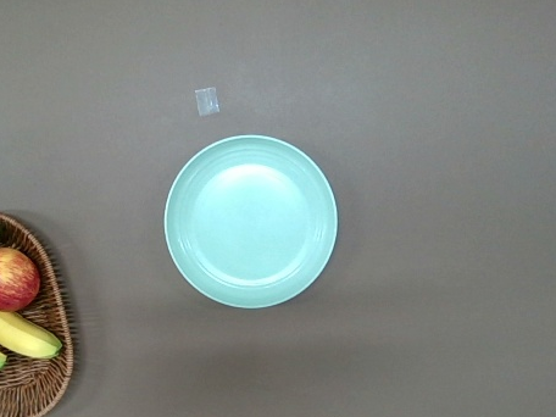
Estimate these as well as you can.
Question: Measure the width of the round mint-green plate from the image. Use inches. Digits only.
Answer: 7.7

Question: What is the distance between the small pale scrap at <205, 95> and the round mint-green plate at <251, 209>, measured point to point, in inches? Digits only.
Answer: 5.6

